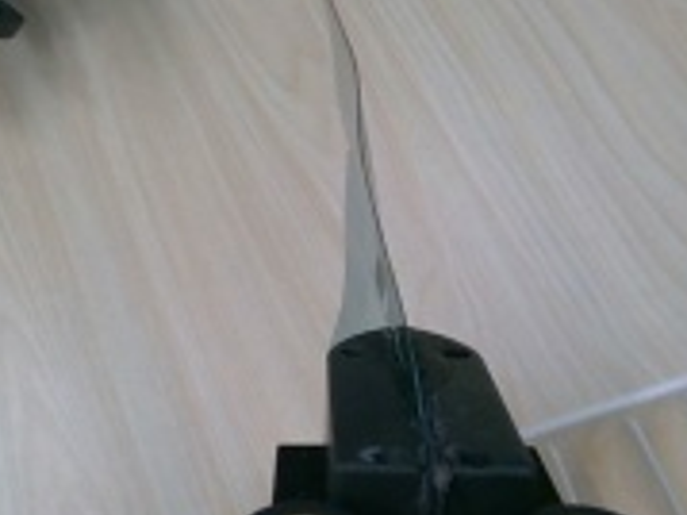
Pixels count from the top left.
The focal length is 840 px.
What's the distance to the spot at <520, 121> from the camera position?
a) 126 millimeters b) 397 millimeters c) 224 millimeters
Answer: b
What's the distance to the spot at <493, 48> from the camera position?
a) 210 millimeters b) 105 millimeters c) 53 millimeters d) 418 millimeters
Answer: d
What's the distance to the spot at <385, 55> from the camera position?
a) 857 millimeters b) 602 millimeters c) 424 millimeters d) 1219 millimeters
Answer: c
